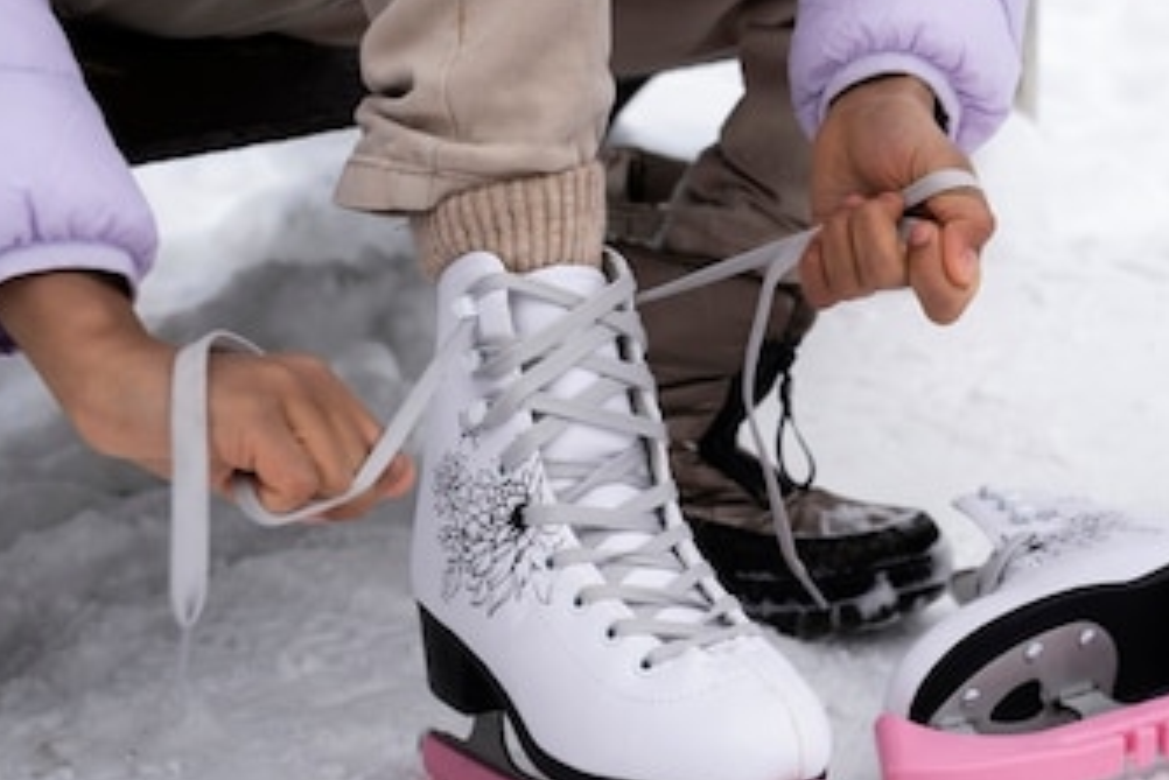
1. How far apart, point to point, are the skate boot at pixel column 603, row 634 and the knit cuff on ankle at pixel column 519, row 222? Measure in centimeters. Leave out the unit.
17
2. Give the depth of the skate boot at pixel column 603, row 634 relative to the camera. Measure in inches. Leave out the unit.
52
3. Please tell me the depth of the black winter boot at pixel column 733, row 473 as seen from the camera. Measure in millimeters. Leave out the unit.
1699
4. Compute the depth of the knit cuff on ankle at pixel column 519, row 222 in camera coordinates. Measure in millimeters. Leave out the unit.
1339
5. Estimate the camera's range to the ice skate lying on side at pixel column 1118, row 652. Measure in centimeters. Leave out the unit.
144
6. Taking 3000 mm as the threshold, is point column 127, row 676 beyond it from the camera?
No
